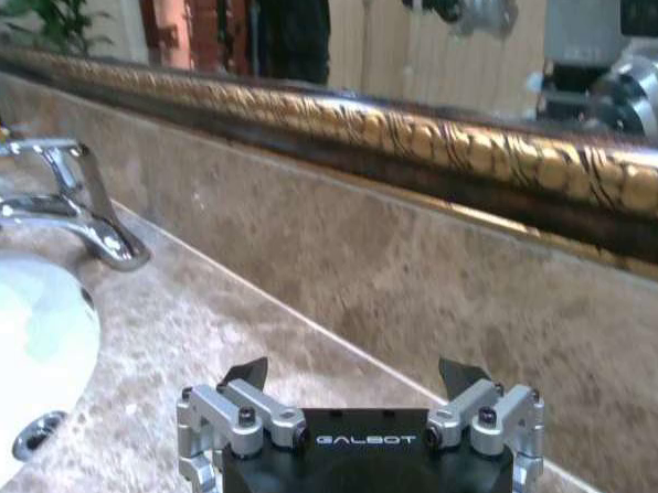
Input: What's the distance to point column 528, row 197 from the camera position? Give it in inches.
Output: About 8.5 in
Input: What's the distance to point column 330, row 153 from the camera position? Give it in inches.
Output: About 12.2 in
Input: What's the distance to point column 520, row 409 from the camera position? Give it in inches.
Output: About 5.2 in
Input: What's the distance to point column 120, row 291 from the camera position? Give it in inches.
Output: About 17.4 in
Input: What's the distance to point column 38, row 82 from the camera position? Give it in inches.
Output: About 28.6 in
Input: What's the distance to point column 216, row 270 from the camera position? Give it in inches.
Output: About 18.3 in
